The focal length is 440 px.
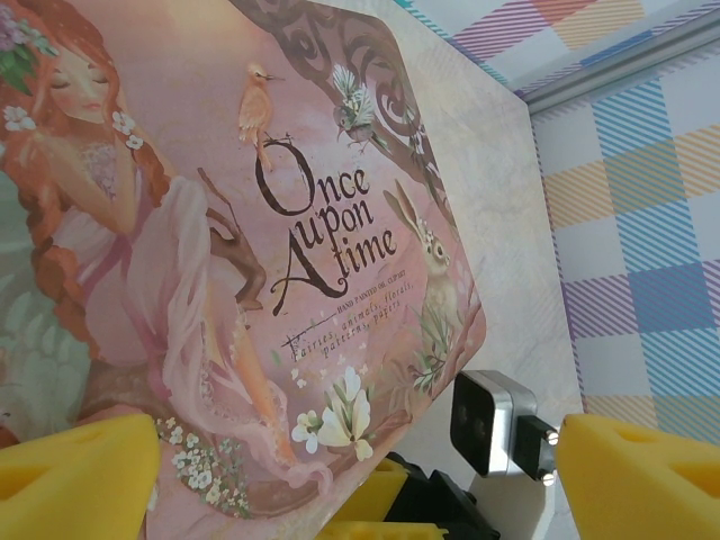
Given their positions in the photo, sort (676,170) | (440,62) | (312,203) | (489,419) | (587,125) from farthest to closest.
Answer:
(587,125) → (676,170) → (440,62) → (489,419) → (312,203)

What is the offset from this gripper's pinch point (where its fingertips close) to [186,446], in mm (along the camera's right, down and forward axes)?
(-43, 9, 18)

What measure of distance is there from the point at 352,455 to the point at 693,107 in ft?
2.294

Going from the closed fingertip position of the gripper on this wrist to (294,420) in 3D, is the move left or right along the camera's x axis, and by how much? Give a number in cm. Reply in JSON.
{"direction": "left", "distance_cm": 1.9}

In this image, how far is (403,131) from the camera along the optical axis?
0.215 meters

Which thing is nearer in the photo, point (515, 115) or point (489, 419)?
point (489, 419)

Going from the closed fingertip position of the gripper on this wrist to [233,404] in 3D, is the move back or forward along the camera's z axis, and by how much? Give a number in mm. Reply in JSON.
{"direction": "forward", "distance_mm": 30}

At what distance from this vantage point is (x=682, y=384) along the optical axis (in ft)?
1.966

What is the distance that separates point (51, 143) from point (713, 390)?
2.456ft

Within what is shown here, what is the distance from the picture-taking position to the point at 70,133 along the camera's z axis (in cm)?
10.3

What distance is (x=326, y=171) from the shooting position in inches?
6.66

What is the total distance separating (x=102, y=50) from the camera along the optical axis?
0.113 metres

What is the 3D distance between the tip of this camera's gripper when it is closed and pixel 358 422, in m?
0.068

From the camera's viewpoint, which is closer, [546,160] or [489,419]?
[489,419]

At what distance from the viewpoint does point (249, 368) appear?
0.128 metres

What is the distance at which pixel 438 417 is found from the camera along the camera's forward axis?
347 mm

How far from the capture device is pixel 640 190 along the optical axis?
0.633 m

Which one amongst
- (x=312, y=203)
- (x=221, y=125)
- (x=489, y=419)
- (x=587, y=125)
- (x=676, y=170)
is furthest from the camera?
(x=587, y=125)

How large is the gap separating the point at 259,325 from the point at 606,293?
668 mm

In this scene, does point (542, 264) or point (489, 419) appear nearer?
point (489, 419)

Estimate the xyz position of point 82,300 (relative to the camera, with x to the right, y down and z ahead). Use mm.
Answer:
(-61, 7, 99)

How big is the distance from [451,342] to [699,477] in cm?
14.4

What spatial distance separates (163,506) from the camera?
0.340ft

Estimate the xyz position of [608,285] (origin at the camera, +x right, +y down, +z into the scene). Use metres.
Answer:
(0.383, 0.021, 0.661)

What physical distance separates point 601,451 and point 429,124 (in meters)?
0.386

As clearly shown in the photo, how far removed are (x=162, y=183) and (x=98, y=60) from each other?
3.4cm

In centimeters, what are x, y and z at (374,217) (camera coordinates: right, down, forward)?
(0.9, -2.3, 18.6)
